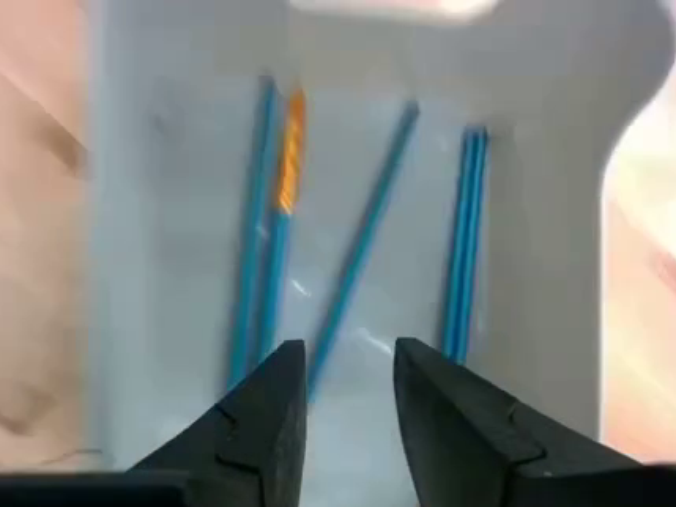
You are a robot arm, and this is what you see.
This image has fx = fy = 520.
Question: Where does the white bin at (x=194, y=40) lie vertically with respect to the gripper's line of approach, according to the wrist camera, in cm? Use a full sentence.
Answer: In the eye-in-hand camera, the up/down gap between the gripper's aim and the white bin is 7.3 centimetres up.

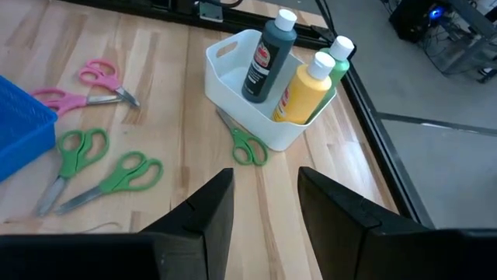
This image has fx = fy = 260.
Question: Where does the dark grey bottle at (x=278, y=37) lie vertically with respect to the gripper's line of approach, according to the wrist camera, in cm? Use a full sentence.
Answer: In the eye-in-hand camera, the up/down gap between the gripper's aim and the dark grey bottle is 6.6 centimetres up.

